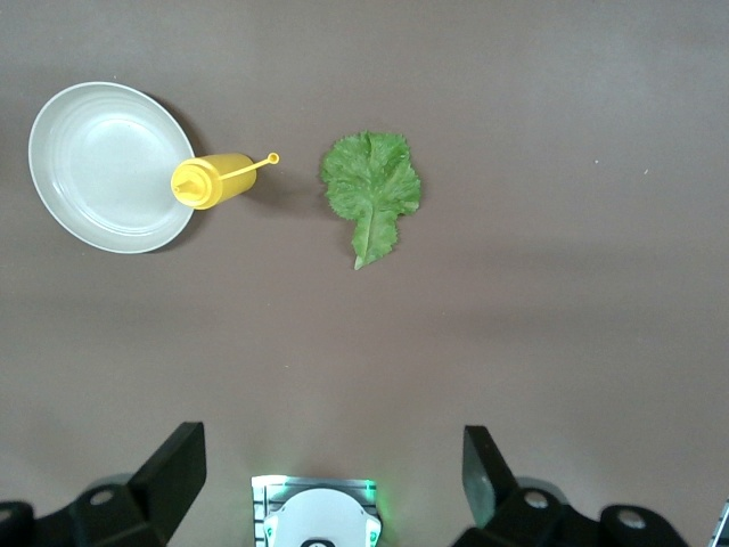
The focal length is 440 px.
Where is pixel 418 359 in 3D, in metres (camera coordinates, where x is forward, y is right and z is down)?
(0.622, 0.072, 0.118)

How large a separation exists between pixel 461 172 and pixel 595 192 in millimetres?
170

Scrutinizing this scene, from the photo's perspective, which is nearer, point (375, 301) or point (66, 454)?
point (375, 301)

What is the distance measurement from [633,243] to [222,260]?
53.7 cm

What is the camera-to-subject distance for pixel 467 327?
606mm

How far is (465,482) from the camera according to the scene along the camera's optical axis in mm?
145

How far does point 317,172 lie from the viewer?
1.783 feet

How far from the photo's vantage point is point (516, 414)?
2.129ft

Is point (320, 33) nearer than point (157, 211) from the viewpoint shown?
Yes

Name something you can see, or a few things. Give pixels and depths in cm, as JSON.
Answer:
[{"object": "green lettuce leaf", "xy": [370, 188], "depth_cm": 53.3}, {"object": "beige plate", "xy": [107, 166], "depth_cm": 53.8}, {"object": "yellow squeeze bottle", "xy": [211, 180], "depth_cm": 40.0}]

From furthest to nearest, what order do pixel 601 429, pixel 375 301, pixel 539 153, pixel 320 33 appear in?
pixel 601 429 > pixel 375 301 > pixel 539 153 > pixel 320 33

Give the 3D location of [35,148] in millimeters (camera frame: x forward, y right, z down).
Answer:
(514, -390, -149)

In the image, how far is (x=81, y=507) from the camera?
101mm

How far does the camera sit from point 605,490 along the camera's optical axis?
2.270 ft

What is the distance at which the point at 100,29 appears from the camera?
495mm

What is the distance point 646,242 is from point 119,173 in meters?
0.68

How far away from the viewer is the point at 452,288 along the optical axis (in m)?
0.59

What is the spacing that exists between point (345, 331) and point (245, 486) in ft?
1.04
